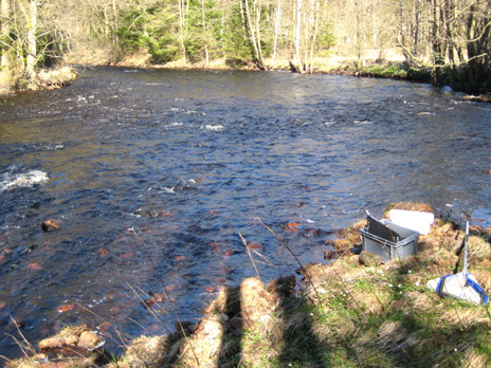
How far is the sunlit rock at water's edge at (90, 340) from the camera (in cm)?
456.6
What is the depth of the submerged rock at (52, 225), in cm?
714.5
